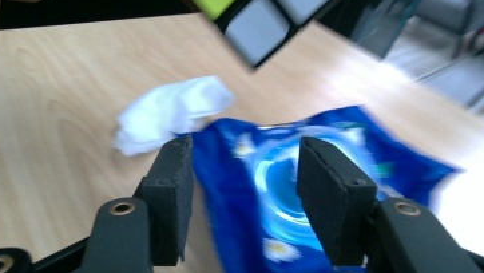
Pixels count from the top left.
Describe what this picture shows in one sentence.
A black two-fingered gripper is held over a wooden table with a shiny blue packet, a crumpled white wad and part of a cube with coloured squares in view.
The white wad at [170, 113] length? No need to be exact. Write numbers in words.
One hundred three millimetres.
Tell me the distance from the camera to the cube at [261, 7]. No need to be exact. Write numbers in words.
One hundred sixteen millimetres.
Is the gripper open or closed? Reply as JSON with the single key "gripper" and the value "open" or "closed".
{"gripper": "open"}
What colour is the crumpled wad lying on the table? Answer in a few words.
White
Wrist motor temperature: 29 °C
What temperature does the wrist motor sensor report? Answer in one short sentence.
The wrist motor is at 29 °C.
